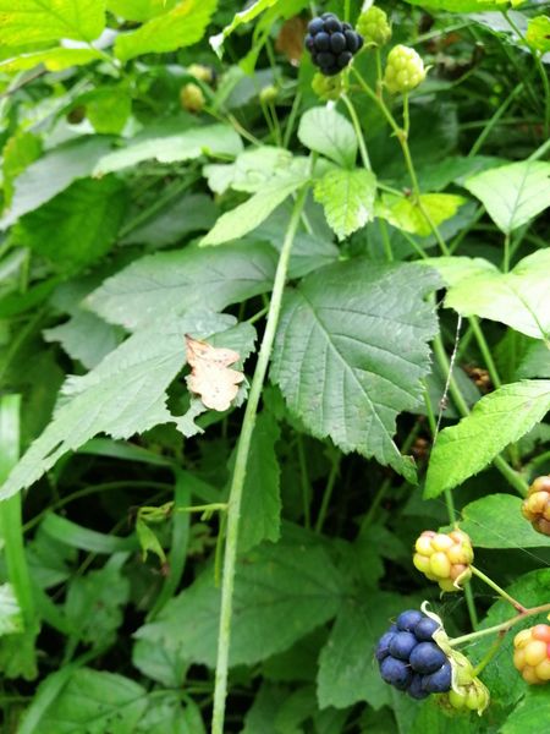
**Depth of the jagged-edged leaf at (357, 352) minus depth of the blackberry at (413, 656), in cm? Answer in JSON.**
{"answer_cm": 5.9}

**Depth of the spot at (86, 334) minus depth of the unripe green blackberry at (444, 558), in cm? Answer in JSON.**
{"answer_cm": 14.3}

**Depth of the spot at (165, 42) minus depth of the ripe black blackberry at (331, 43), in cm? Answer in JSON.**
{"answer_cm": 5.3}

**Along the viewing direction, how far away is the yellowing leaf at (213, 373), in cm? Answer in JSON.**
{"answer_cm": 27.8}

**Estimate the distance between the camera and the spot at (400, 200). Report lengths in cm. Answer in JSON.**
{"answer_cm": 31.8}

